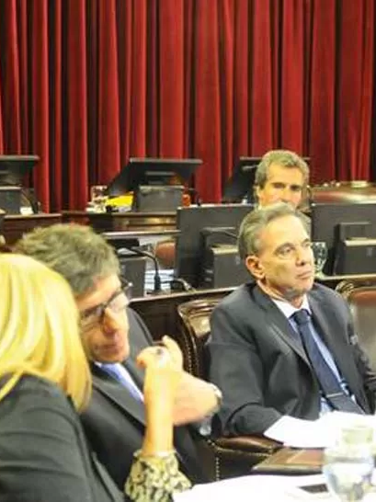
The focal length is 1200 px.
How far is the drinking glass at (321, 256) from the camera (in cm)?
536.7
